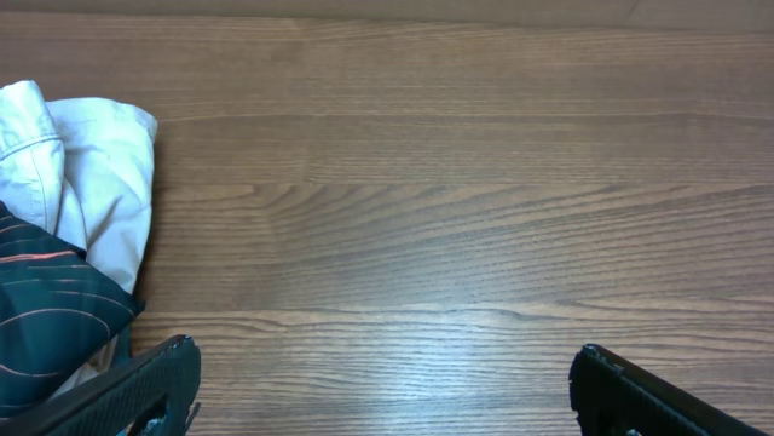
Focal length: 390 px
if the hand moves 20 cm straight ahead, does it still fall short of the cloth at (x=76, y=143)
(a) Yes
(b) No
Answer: a
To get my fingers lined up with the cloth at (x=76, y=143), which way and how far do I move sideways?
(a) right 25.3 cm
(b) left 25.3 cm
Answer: b
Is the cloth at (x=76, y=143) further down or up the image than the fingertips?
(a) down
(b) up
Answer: b
